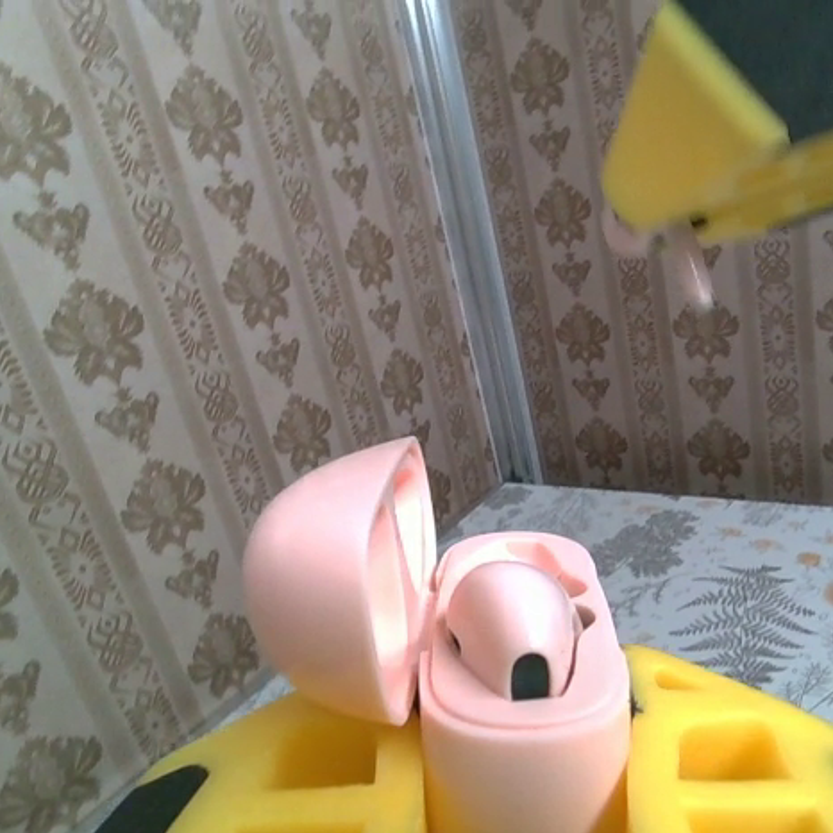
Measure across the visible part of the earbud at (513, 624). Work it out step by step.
Real span ≈ 1.3 cm
Edge pixels: (513, 562), (513, 699)
Span in pixels = 699 − 562 = 137 px
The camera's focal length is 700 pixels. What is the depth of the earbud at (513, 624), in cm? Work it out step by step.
Distance from the camera = focal length × real span ÷ span in pixels = 700 × 1.3 ÷ 137 = 6.6 cm
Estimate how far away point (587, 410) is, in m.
0.824
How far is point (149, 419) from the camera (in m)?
0.511
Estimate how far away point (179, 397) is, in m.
0.531
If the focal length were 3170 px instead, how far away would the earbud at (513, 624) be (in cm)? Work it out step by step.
Distance from the camera = focal length × real span ÷ span in pixels = 3170 × 1.3 ÷ 137 = 30.1 cm
